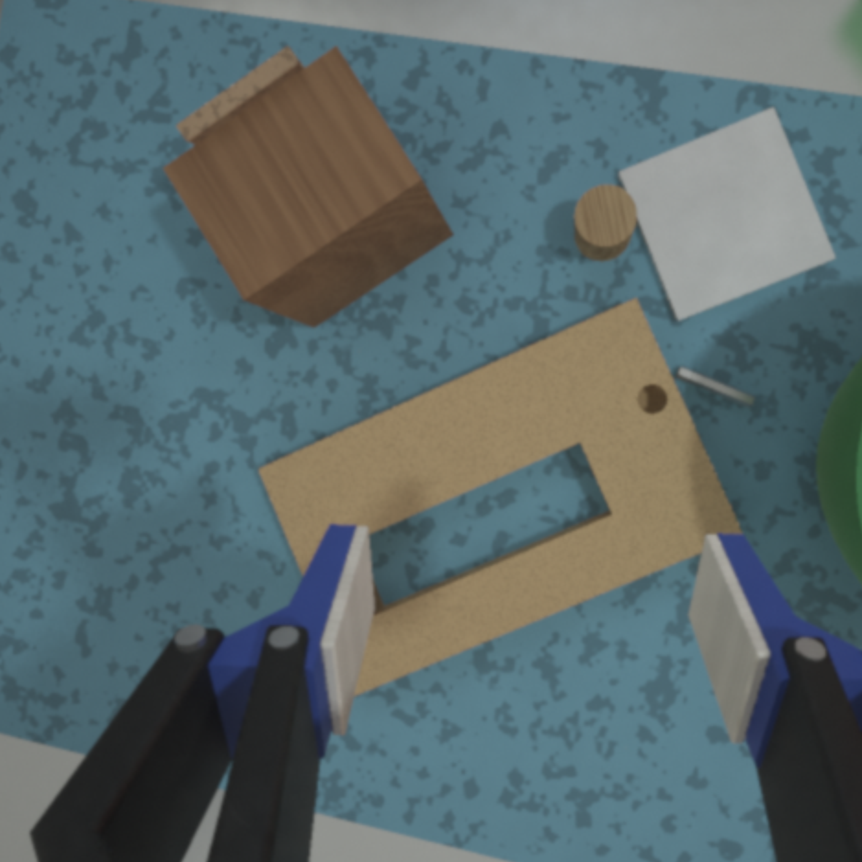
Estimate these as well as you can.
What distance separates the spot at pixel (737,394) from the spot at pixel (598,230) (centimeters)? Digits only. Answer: 10.2
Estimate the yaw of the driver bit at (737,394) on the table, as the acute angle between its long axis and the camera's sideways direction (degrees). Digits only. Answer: 24
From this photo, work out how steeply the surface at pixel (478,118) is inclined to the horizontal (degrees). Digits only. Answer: 0
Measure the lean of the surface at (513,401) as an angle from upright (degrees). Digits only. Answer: 90
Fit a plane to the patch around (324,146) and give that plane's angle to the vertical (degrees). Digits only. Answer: 90
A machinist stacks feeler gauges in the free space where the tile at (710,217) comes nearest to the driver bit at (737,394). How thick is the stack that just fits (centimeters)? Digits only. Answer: 2.2
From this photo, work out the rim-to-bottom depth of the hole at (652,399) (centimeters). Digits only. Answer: 1.5
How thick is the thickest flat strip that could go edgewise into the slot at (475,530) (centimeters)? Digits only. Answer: 3.7
